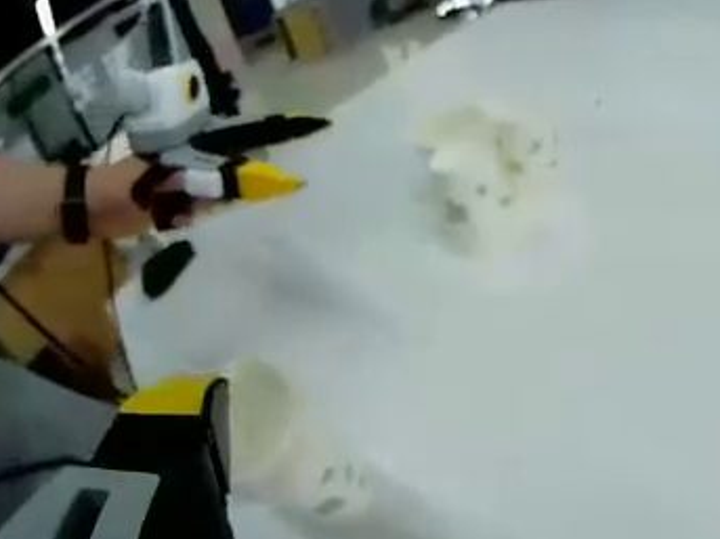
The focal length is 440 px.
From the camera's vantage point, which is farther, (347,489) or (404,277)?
(404,277)

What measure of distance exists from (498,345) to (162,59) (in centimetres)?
71.6

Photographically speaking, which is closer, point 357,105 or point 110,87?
point 110,87

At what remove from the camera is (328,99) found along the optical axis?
373.0cm

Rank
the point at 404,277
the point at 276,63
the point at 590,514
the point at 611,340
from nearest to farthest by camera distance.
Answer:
the point at 590,514, the point at 611,340, the point at 404,277, the point at 276,63

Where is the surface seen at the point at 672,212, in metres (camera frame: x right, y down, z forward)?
(0.250, -0.039, 0.294)

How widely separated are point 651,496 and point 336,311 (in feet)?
0.942

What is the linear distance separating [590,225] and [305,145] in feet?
1.722

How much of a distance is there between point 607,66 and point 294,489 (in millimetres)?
649

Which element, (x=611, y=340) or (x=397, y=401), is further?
(x=397, y=401)

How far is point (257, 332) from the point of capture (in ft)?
1.396

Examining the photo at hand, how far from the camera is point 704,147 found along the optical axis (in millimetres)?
323

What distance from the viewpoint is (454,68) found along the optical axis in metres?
0.751

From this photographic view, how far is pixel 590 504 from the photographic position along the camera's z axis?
19.1 cm

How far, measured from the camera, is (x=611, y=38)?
1.941 feet

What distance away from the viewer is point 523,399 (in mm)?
257

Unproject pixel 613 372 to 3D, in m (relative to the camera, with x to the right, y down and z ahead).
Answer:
(0.149, 0.069, 0.237)

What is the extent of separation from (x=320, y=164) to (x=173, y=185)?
13.65 inches

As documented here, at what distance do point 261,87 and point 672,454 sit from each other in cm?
575.5

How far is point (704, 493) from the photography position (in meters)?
0.158

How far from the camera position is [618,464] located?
0.197 meters

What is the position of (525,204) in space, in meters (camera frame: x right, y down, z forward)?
(0.146, -0.056, 0.371)

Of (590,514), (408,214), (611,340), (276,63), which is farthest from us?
(276,63)
